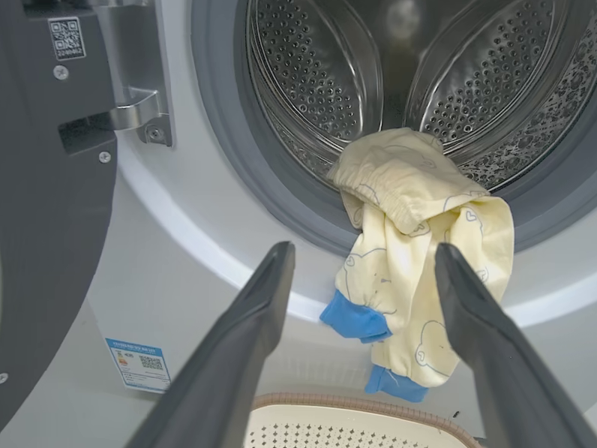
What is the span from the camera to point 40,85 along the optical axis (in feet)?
0.639

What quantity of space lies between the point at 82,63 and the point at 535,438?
0.819ft

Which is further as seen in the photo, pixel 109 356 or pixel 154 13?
pixel 109 356

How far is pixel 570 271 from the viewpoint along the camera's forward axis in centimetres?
30.5

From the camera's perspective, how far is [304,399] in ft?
1.346

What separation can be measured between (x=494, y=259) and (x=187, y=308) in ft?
0.940

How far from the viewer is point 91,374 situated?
1.673 feet

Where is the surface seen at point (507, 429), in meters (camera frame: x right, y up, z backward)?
(0.036, -0.036, -0.061)

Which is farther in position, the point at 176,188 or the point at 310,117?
the point at 310,117

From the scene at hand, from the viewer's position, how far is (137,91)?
259mm

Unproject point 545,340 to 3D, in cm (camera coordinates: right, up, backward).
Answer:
(24.9, -12.0, -34.3)

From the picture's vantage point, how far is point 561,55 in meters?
0.476

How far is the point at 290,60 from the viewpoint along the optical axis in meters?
0.578

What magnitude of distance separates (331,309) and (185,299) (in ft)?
0.448

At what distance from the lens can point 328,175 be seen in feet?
1.201

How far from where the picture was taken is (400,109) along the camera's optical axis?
0.588m

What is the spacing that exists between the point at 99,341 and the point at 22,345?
0.201 m

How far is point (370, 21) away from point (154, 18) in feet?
1.272

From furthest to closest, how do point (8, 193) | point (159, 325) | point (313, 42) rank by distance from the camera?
point (313, 42) > point (159, 325) > point (8, 193)

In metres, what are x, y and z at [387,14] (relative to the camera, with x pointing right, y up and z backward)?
(0.128, 0.307, -0.504)

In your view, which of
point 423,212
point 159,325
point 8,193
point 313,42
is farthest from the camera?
point 313,42

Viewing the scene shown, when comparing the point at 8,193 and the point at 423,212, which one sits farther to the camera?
the point at 423,212

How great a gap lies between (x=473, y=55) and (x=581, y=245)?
36.3 cm
